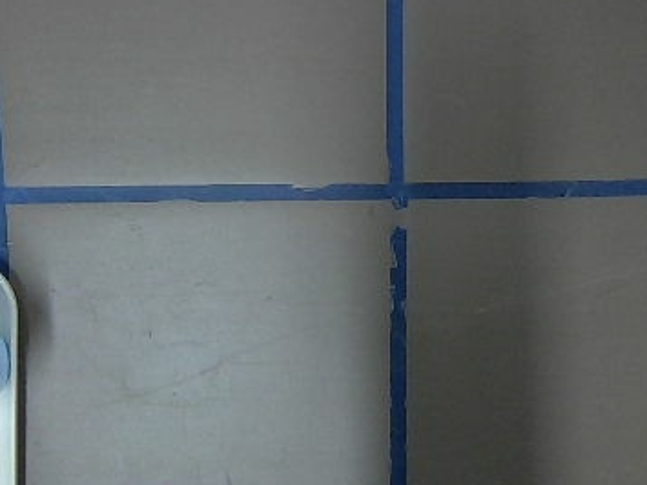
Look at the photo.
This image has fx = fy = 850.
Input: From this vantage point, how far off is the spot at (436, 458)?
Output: 530 millimeters.
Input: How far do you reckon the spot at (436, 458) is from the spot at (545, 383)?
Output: 82 millimeters.
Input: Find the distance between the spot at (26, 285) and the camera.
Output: 511 millimeters.
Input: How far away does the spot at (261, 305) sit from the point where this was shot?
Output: 514 millimeters.
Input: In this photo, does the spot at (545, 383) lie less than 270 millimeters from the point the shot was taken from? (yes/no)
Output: No.
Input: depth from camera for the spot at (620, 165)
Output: 505 millimeters.
